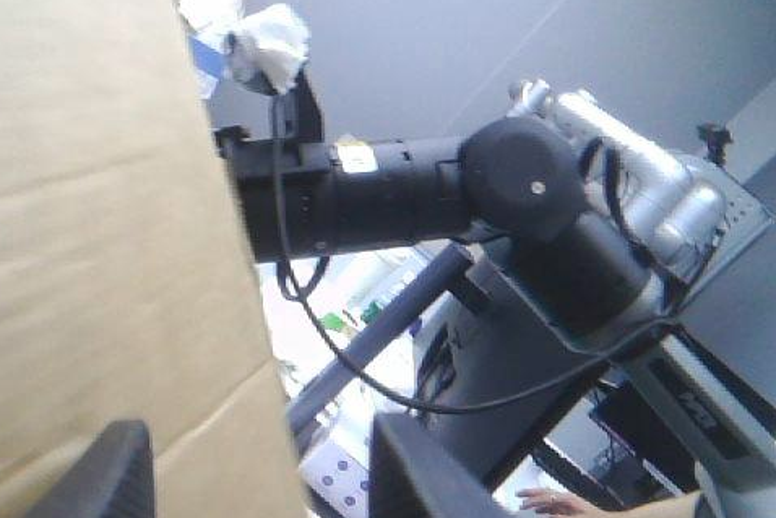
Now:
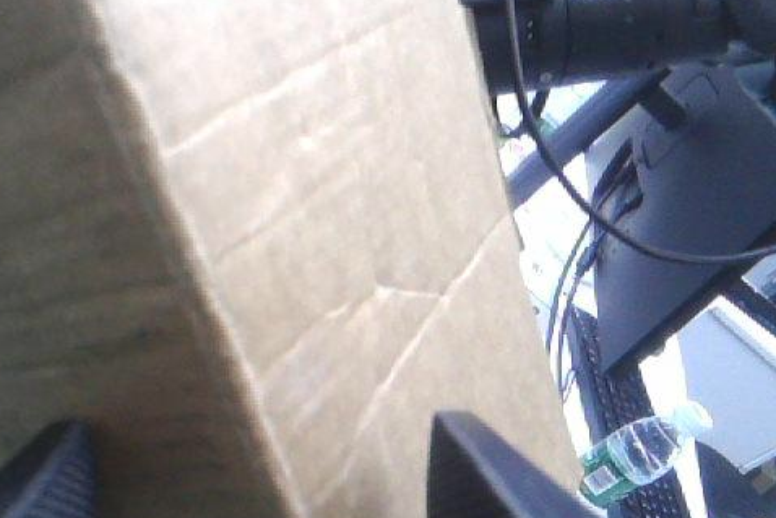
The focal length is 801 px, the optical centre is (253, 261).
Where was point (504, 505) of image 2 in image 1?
on the gripper
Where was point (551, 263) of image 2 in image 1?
hidden
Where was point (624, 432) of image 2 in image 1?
out of view
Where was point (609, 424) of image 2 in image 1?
out of view
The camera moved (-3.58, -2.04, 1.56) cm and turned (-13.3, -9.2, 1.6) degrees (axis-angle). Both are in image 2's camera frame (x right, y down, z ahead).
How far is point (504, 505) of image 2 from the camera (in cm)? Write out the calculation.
Match in image 1: it moves with the camera, so can't triangulate
Depth ≈ 8.9 cm
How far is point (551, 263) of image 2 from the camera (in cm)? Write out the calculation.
Match in image 1: hidden, so can't triangulate
Depth ≈ 104.5 cm
